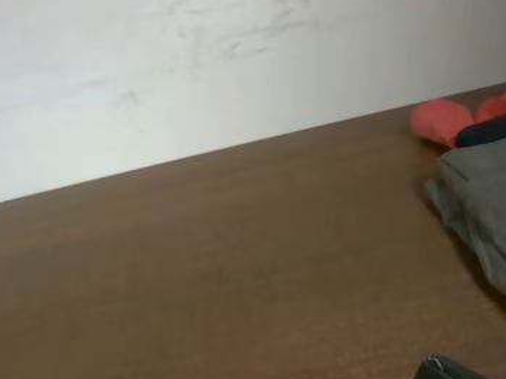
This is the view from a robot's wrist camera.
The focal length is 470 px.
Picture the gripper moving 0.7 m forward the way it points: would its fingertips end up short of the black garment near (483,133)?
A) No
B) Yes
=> A
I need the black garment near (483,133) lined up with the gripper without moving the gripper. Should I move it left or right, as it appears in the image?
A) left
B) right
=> A
